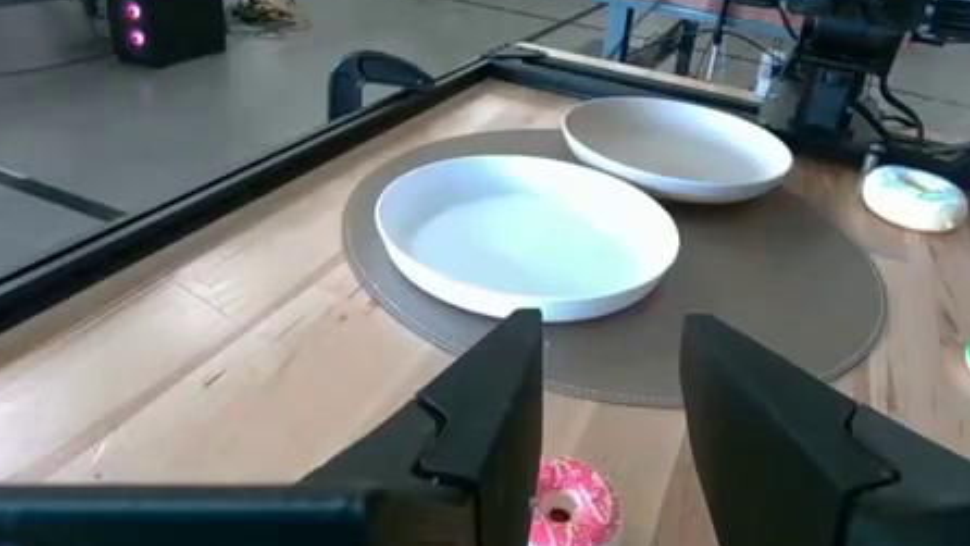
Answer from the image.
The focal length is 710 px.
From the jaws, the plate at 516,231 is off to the left as seen in the photo.
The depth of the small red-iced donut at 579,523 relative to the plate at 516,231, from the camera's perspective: closer.
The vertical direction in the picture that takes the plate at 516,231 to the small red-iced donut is down.
